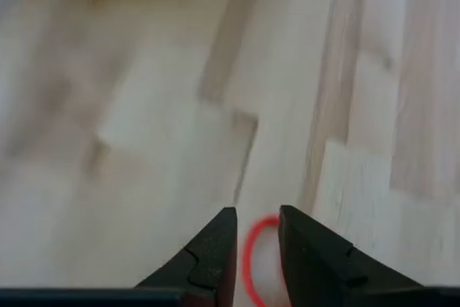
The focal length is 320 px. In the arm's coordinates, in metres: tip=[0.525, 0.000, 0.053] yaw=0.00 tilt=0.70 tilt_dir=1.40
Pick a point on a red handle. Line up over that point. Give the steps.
Red handle: at (252, 270)
Going straight down, the gripper lands at: (229, 241)
Offset right in the picture: about 0.012 m
Offset up in the picture: about -0.015 m
Picture right, in the arm's axes = (cos(yaw), sin(yaw)) = (cos(0.00), sin(0.00)) = (1.000, 0.000)
Picture up, in the arm's axes = (-sin(yaw), cos(yaw)) = (0.000, 1.000)
Move = offset right * picture right + offset up * picture up = 0.012 * (1.000, 0.000) + (-0.015) * (0.000, 1.000) = (0.012, -0.015) m
New position = tip + move = (0.525, 0.000) + (0.012, -0.015) = (0.537, -0.015) m
Distance to move = sqrt(0.012^2 + (-0.015)^2) = 0.019 m
Lined up already (within 0.02 m)? 0.019 < 0.02, so yes
